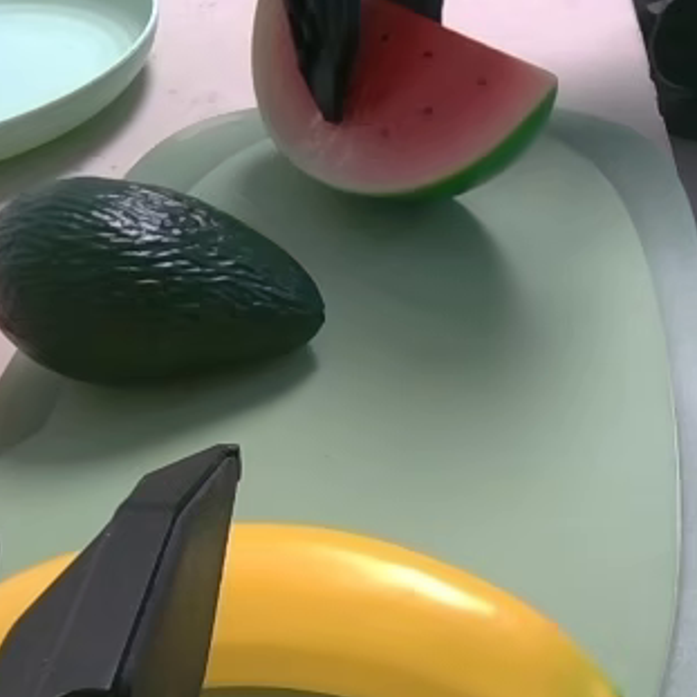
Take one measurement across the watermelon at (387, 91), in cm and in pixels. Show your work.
Physical span ≈ 5.7 cm
Opposite edges: (347, 192), (418, 15)
Span in pixels = √((418 - 347)² + (192 - 15)²) = 191 px
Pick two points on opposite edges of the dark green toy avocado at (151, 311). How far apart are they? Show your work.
Physical span ≈ 5.1 cm
Opposite edges: (151, 187), (151, 379)
Span in pixels = 379 - 187 = 192 px
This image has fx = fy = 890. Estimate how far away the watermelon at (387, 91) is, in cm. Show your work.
Distance from the camera = focal length · physical span / span in pixels = 890 · 5.7 / 191 = 26.6 cm
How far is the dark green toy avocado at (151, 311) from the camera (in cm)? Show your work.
Distance from the camera = focal length · physical span / span in pixels = 890 · 5.1 / 192 = 23.6 cm
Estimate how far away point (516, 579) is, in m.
0.206
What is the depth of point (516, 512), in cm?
22.0
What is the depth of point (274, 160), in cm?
33.5
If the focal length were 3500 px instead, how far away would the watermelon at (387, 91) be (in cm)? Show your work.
Distance from the camera = focal length · physical span / span in pixels = 3500 · 5.7 / 191 = 104.5 cm
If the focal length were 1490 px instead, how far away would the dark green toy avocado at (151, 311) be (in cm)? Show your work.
Distance from the camera = focal length · physical span / span in pixels = 1490 · 5.1 / 192 = 39.6 cm
